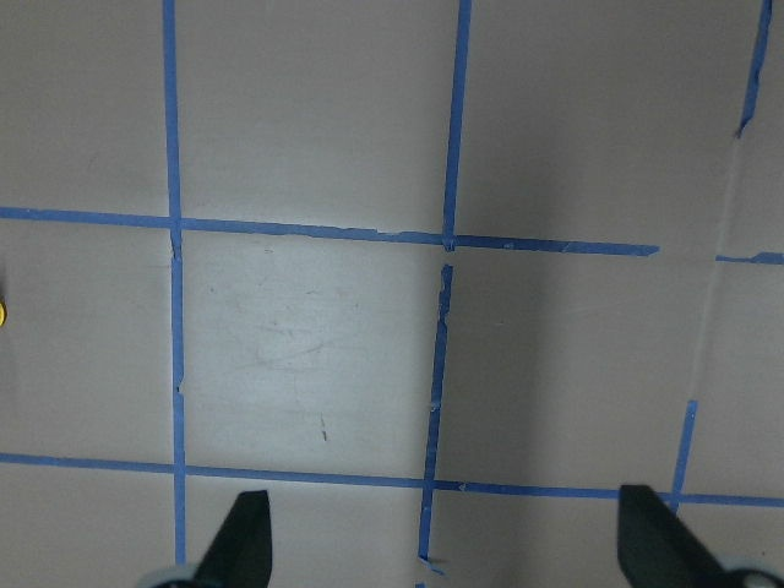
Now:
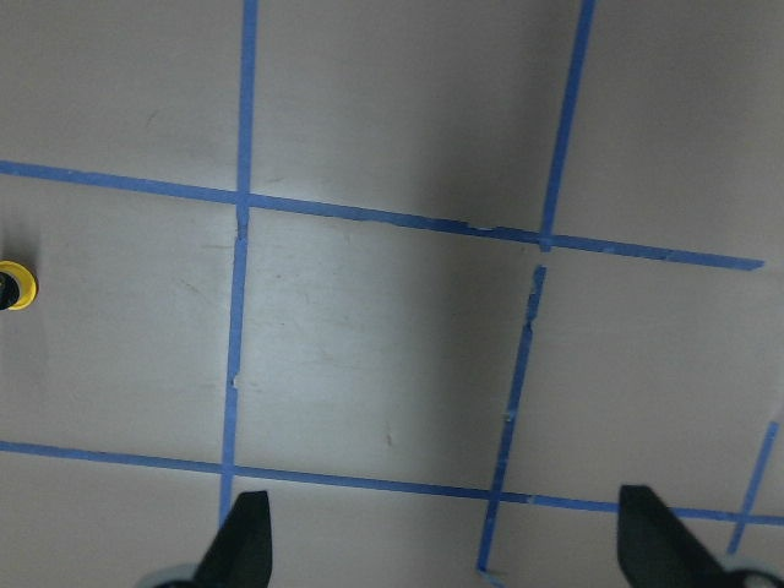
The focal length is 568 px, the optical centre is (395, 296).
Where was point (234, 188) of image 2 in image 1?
[167, 214]
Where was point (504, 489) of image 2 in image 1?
[436, 477]
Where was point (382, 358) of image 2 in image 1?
[312, 359]
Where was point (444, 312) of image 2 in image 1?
[363, 314]
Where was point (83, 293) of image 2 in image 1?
[44, 314]
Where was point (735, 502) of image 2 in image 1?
[666, 482]
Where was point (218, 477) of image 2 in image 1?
[171, 476]
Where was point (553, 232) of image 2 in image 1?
[455, 232]
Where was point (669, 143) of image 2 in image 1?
[550, 147]
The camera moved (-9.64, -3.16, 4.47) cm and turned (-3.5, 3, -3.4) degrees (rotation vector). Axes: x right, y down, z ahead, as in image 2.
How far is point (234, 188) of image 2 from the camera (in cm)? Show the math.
In image 1: (167, 214)
Lens distortion: small
Without the rotation = (167, 214) rotated by (3.5, -3, 3.4) degrees = (135, 161)
Parallax in x = 135 − 234 = -99 px
Pixels from centre = 135 − 395 = -260 px
Depth = (focal length × move right − pixels from centre × move ahead) ÷ parallax = (568 × (-9.64) − (-260) × 4.47) ÷ (-99) = (-5475.52 − (-1162.2)) ÷ (-99) = -4313.32 ÷ (-99) = 43.6 cm
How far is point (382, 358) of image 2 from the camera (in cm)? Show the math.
In image 1: (312, 359)
Lens distortion: small
Without the rotation = (312, 359) rotated by (3.5, -3, 3.4) degrees = (279, 319)
Parallax in x = 279 − 382 = -103 px
Pixels from centre = 279 − 395 = -116 px
Depth = (focal length × move right − pixels from centre × move ahead) ÷ parallax = (568 × (-9.64) − (-116) × 4.47) ÷ (-103) = (-5475.52 − (-518.52)) ÷ (-103) = -4957 ÷ (-103) = 48.1 cm
